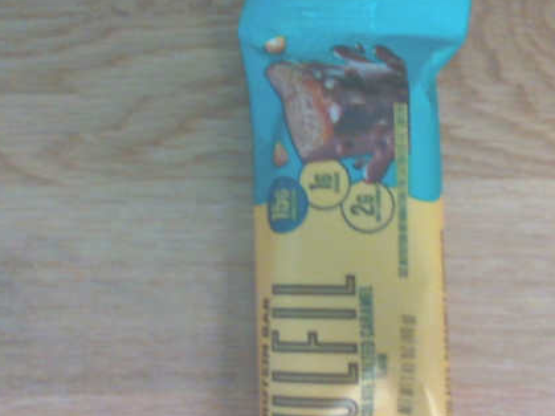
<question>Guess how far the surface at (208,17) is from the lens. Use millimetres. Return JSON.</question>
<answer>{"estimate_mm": 207}</answer>
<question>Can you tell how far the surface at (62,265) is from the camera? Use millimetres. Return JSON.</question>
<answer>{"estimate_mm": 200}</answer>
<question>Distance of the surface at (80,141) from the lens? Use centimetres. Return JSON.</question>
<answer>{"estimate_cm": 20.2}</answer>
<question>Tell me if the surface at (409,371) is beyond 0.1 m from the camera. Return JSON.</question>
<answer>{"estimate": true}</answer>
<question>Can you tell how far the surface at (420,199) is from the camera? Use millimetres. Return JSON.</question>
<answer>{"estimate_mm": 188}</answer>
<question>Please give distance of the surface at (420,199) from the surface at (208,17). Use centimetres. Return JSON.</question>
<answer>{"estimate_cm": 7.2}</answer>
